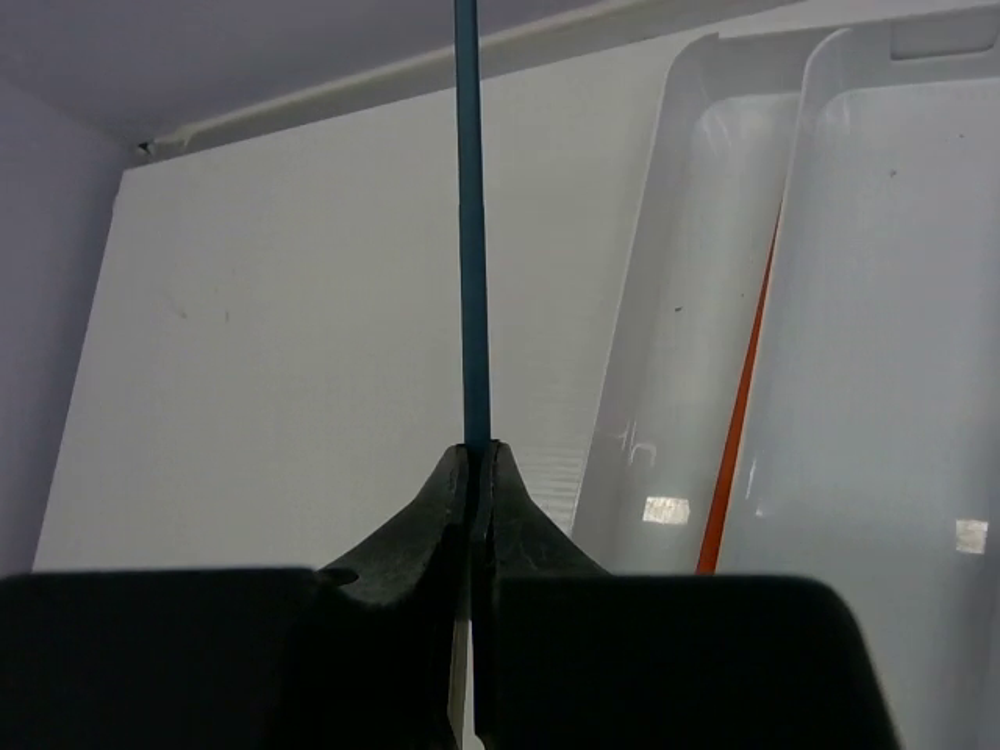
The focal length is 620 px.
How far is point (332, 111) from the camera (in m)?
0.413
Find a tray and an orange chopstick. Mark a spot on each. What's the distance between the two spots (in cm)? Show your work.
Tray: pixel (730, 92), depth ≈ 25.8 cm
Orange chopstick: pixel (724, 485), depth ≈ 24.0 cm
Offset in the image plane ≈ 16.2 cm
Depth offset = 25.8 − 24.0 = 1.8 cm
Distance = √(offset in the image plane² + depth offset²) = √(16.2² + 1.8²) = 16.3 cm
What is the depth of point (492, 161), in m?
0.333
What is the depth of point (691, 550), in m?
0.241
